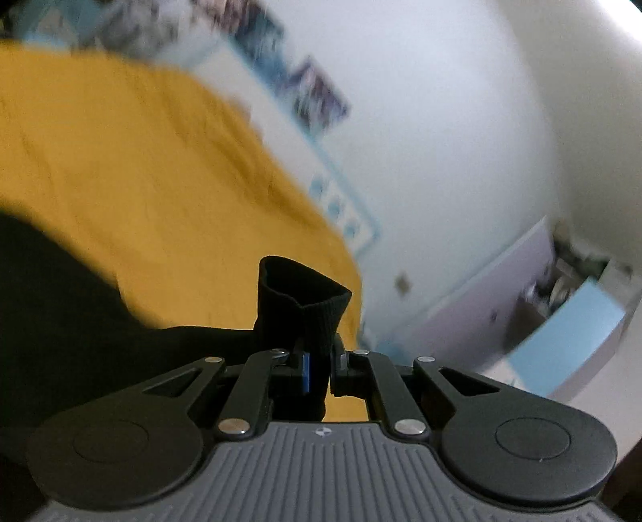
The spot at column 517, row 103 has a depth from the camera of 167 centimetres.
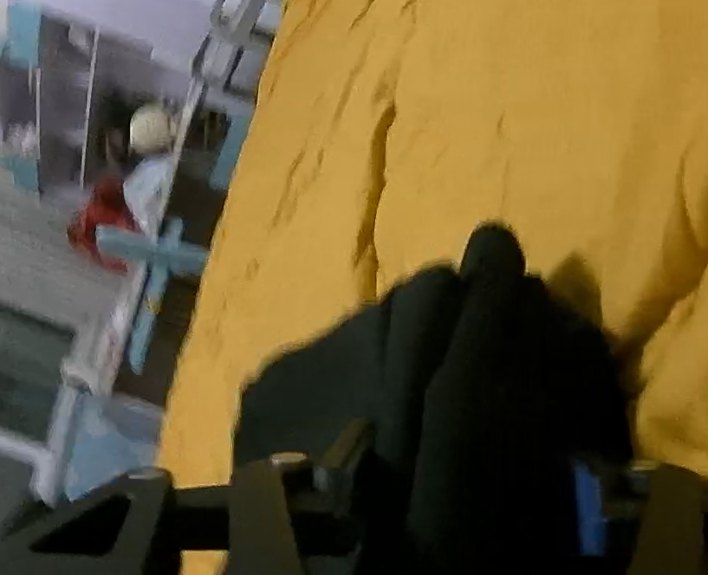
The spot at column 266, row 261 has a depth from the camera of 72 centimetres.
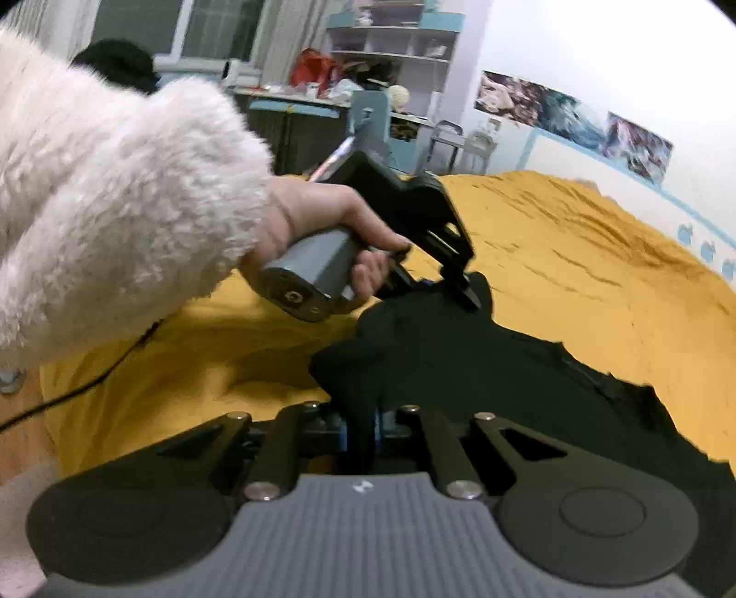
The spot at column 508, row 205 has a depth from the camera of 120 centimetres.
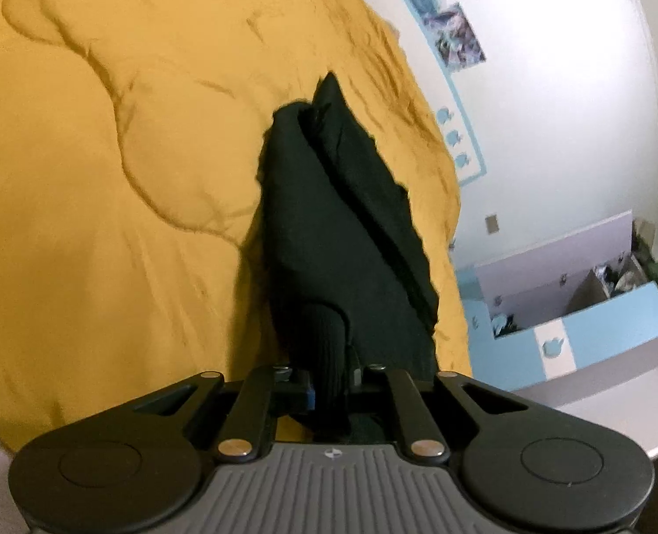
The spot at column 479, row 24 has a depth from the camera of 148 centimetres.
